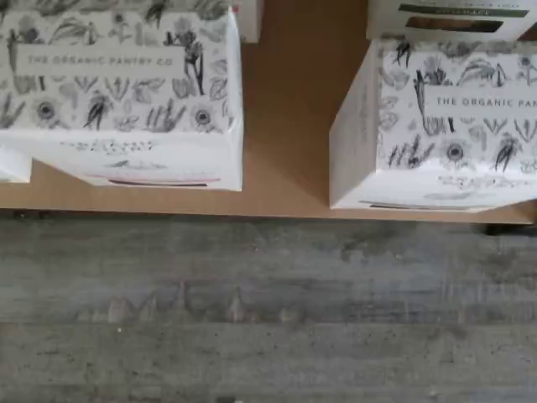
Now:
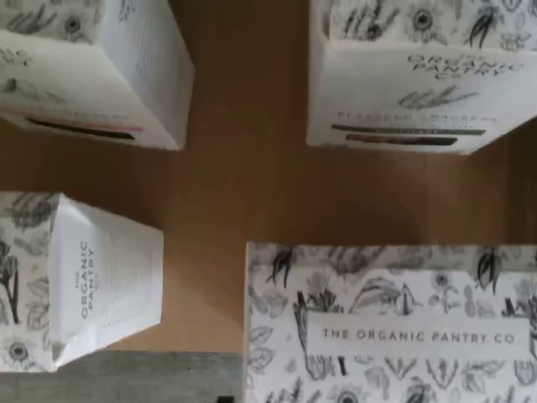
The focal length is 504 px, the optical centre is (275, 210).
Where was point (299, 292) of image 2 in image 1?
[418, 71]
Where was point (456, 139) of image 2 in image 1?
[501, 23]
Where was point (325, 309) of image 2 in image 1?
[438, 83]
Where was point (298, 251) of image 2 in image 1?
[415, 43]
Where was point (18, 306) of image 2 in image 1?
[203, 81]
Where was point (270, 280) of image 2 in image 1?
[395, 61]
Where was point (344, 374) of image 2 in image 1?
[452, 131]
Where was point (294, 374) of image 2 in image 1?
[414, 132]
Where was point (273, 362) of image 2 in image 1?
[398, 122]
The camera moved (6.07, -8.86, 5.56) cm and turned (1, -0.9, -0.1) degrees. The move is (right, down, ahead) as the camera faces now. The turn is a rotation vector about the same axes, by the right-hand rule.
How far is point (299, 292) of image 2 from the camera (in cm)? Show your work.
Same point in image 1: (418, 71)
Lens distortion: small
Without the rotation = (418, 71) rotated by (-1, 0.9, 0.1) degrees = (426, 80)
Shift in y = 80 - 292 = -212 px
Pixels from centre = 80 - 210 = -130 px
Depth = (focal length × move down - pixels from centre × move ahead) / shift = (504 × (-8.86) - (-130) × 5.56) / (-212) = (-4465.44 - (-722.8)) / (-212) = -3742.64 / (-212) = 17.7 cm
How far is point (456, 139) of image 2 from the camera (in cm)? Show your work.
Same point in image 1: (501, 23)
Lens distortion: small
Without the rotation = (501, 23) rotated by (-1, 0.9, 0.1) degrees = (509, 32)
Shift in y = 32 - 139 = -107 px
Pixels from centre = 32 - 210 = -178 px
Depth = (focal length × move down - pixels from centre × move ahead) / shift = (504 × (-8.86) - (-178) × 5.56) / (-107) = (-4465.44 - (-989.68)) / (-107) = -3475.76 / (-107) = 32.5 cm
